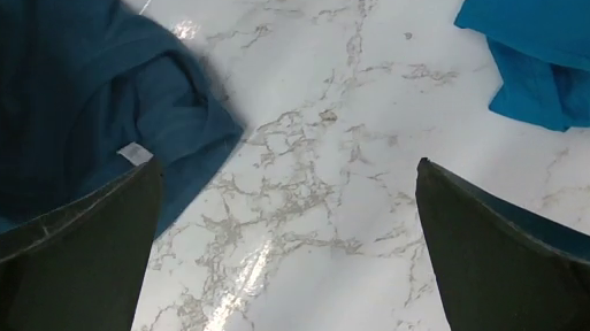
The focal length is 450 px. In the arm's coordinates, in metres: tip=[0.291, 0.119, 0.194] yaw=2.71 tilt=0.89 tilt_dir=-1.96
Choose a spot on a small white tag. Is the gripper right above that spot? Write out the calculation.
Small white tag: pixel (132, 152)
Where the gripper would land: (301, 146)
Gap right in the image ≈ -0.120 m
Gap up in the image ≈ -0.002 m
Image right, in the arm's axes = (cos(yaw), sin(yaw)) = (cos(2.71), sin(2.71)) = (-0.908, 0.418)
Image up, in the arm's axes = (-sin(yaw), cos(yaw)) = (-0.418, -0.908)
Move = gap right × image right + gap up × image up = -0.120 × (-0.908, 0.418) + (-0.002) × (-0.418, -0.908) = (0.110, -0.048) m
Goal = tip + move = (0.291, 0.119) + (0.110, -0.048) = (0.401, 0.071) m
Length of the move = √(0.110² + (-0.048)²) = 0.120 m
Lined up (within 0.02 m)? 0.120 ≥ 0.02, so no
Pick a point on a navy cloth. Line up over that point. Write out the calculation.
Navy cloth: pixel (569, 18)
Where the gripper would land: (301, 146)
Gap right in the image ≈ 0.146 m
Gap up in the image ≈ 0.073 m
Image right, in the arm's axes = (cos(yaw), sin(yaw)) = (cos(2.71), sin(2.71)) = (-0.908, 0.418)
Image up, in the arm's axes = (-sin(yaw), cos(yaw)) = (-0.418, -0.908)
Move = gap right × image right + gap up × image up = 0.146 × (-0.908, 0.418) + 0.073 × (-0.418, -0.908) = (-0.163, -0.005) m
Goal = tip + move = (0.291, 0.119) + (-0.163, -0.005) = (0.128, 0.114) m
Length of the move = √((-0.163)² + (-0.005)²) = 0.163 m
Already lined up (within 0.02 m)? 0.163 ≥ 0.02, so no
